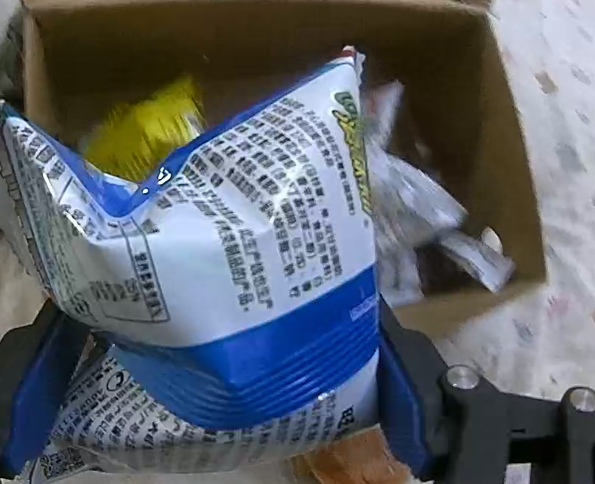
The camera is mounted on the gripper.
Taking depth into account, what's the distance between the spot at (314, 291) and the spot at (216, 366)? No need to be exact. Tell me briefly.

Estimated: 2 centimetres.

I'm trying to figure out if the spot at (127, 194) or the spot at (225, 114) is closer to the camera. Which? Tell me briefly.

The spot at (127, 194) is the nearer one.

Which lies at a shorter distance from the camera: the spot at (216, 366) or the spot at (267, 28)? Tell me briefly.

The spot at (216, 366) is closer to the camera.

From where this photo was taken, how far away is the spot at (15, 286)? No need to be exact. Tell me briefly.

Around 25 centimetres.

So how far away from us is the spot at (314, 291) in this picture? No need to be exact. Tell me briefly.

Roughly 8 centimetres.

